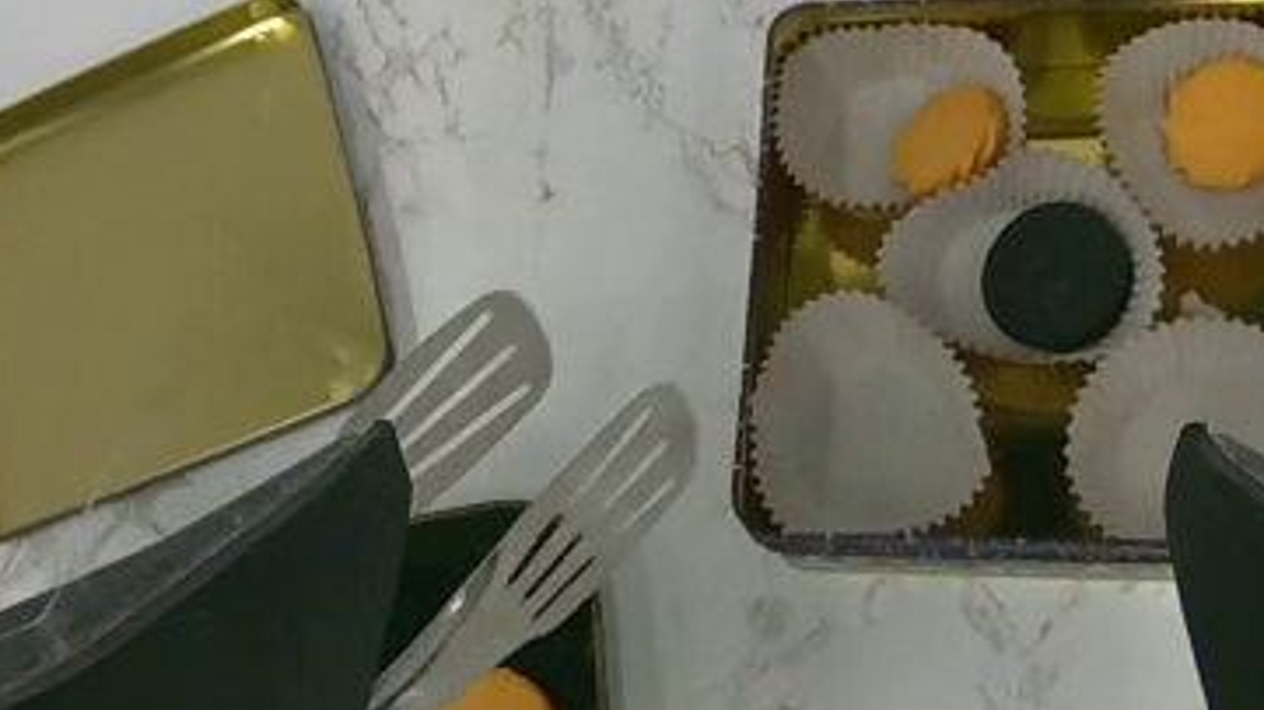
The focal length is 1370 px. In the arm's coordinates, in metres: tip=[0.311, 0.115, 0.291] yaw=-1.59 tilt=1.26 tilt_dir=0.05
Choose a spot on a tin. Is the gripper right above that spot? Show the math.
Tin: at (1052, 40)
Where the gripper would land: (996, 699)
Error right in the picture ~ 0.033 m
Error up in the picture ~ 0.199 m
Picture right, in the arm's axes = (cos(yaw), sin(yaw)) = (cos(-1.59), sin(-1.59)) = (-0.019, -1.000)
Picture up, in the arm's axes = (-sin(yaw), cos(yaw)) = (1.000, -0.019)
Move = error right * picture right + error up * picture up = 0.033 * (-0.019, -1.000) + 0.199 * (1.000, -0.019) = (0.198, -0.037) m
Goal = tip + move = (0.311, 0.115) + (0.198, -0.037) = (0.509, 0.078) m
Length of the move = sqrt(0.198**2 + (-0.037)**2) = 0.201 m
Lined up (within 0.02 m)? 0.201 >= 0.02, so no
